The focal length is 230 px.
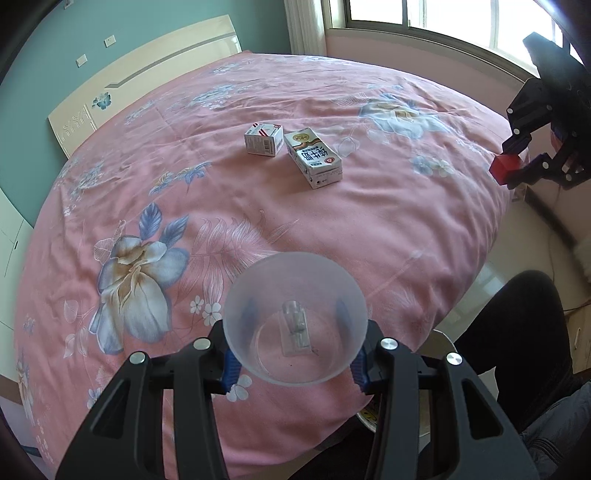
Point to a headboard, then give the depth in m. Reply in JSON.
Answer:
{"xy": [148, 81], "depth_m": 1.158}

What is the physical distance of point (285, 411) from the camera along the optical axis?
0.168 meters

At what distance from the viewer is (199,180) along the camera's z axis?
1.159 feet

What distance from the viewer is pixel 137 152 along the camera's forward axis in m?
0.517

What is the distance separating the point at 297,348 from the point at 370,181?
10.40 inches

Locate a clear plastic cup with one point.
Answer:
[296, 319]

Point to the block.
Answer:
(504, 167)

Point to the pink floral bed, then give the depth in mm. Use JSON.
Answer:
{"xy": [259, 206], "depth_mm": 303}

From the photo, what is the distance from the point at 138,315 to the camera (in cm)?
22.4

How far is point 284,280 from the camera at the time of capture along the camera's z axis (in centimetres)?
9.5

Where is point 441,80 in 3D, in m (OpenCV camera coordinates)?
(0.893, -1.024, 0.905)

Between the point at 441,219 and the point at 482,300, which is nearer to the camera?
the point at 441,219

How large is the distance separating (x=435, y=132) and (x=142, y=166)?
0.680 meters

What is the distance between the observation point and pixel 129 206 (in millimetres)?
350

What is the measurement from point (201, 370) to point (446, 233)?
295 mm

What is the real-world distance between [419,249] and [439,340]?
12.48 inches

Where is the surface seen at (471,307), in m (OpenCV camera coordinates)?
(0.771, 0.278, 0.763)

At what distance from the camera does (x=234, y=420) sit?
159 millimetres

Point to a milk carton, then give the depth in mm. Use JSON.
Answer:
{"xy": [314, 158], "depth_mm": 300}

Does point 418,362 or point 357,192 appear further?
point 357,192

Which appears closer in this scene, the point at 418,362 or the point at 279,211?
the point at 418,362

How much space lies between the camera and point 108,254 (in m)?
0.293
